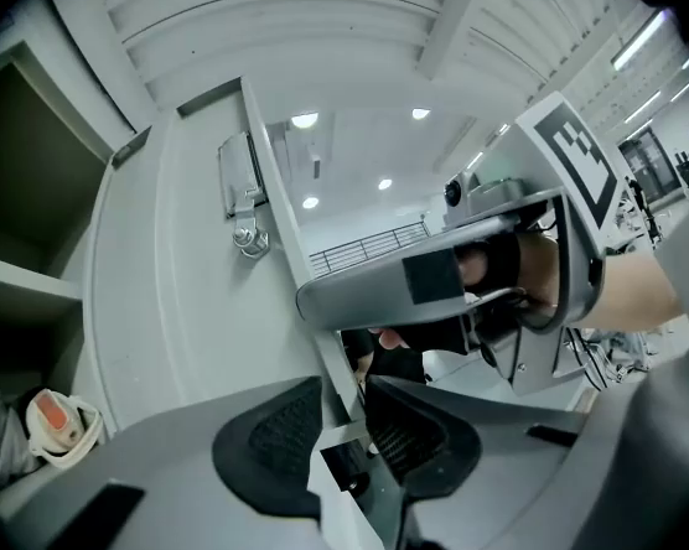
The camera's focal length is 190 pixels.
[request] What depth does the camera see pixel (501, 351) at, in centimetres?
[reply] 7.9 cm
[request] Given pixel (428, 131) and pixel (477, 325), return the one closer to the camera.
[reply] pixel (477, 325)
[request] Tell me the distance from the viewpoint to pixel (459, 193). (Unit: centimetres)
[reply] 10.9 cm
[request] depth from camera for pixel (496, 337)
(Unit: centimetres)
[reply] 8.3 cm
